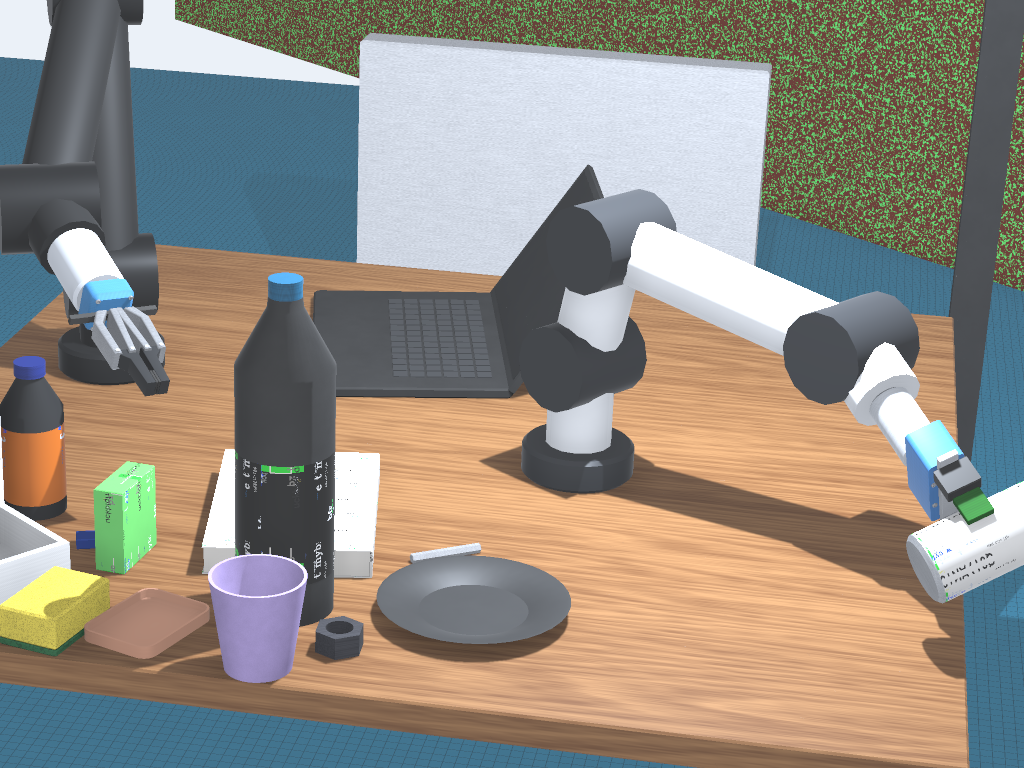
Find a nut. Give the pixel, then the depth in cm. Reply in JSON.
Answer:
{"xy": [339, 637], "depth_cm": 193.8}

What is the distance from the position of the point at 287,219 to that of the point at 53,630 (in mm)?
3498

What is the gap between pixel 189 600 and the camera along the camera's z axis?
2.014m

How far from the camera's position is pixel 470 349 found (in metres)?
2.629

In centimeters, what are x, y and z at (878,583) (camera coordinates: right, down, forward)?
(34.5, 18.8, 212.4)

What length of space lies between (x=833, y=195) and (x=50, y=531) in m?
3.618

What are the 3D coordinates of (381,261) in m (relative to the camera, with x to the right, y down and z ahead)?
(-0.230, -0.216, 3.987)

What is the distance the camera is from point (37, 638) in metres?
1.928

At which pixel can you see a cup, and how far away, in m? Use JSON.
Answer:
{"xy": [257, 614], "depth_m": 1.866}

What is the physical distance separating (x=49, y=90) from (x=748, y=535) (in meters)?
0.860

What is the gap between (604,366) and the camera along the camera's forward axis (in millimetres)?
2255

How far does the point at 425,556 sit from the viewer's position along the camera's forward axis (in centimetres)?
212.6

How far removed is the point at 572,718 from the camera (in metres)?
1.866

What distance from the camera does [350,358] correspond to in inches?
101.94

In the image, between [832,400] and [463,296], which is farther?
[463,296]

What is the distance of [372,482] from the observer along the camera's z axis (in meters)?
2.228

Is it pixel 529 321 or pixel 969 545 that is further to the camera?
pixel 529 321

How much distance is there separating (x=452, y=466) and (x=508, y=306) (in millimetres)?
416

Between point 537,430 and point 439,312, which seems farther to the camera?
point 439,312
